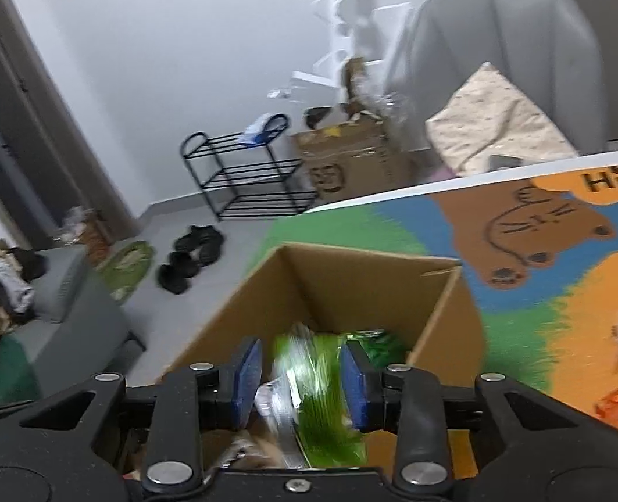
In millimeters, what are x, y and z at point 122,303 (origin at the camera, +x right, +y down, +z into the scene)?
(-988, 280, 2158)

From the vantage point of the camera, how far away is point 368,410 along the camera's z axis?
0.312ft

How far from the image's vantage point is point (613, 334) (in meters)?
0.266

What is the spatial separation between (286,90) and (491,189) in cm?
147.7

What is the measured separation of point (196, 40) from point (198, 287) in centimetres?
125.5

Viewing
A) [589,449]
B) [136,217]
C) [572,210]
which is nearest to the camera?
[589,449]

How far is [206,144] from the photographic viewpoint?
2.351m

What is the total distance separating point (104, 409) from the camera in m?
0.074

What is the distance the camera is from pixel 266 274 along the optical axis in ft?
1.102

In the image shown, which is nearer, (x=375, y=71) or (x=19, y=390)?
(x=19, y=390)

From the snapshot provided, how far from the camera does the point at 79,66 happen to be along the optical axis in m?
2.306

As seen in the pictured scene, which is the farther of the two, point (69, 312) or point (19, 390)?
point (69, 312)

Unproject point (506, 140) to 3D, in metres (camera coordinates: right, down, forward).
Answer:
(0.449, -0.247, 0.892)

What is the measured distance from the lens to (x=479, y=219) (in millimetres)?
445

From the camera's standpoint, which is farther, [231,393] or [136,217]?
[136,217]

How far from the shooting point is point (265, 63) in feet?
6.482

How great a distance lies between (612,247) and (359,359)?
0.343m

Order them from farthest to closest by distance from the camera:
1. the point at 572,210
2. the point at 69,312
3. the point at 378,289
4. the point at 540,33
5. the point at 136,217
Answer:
the point at 136,217
the point at 69,312
the point at 540,33
the point at 572,210
the point at 378,289

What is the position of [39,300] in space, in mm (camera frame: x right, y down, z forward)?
(-1026, 192, 1423)

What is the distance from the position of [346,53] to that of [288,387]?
1.806 m

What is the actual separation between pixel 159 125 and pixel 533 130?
2.170 metres

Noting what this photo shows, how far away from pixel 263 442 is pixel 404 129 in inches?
65.33

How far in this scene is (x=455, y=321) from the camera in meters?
0.237
